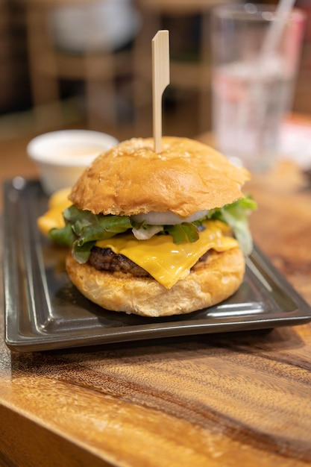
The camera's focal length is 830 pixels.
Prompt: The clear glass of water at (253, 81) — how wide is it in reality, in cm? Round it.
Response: 7 centimetres

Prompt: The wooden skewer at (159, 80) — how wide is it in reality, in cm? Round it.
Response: 1 centimetre

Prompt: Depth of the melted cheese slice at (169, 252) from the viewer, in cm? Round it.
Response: 48 centimetres

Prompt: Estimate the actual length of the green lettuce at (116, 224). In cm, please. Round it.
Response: 12 centimetres

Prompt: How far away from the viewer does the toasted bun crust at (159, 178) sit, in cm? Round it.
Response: 47 centimetres

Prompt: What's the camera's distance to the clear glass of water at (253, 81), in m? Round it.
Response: 0.73 metres

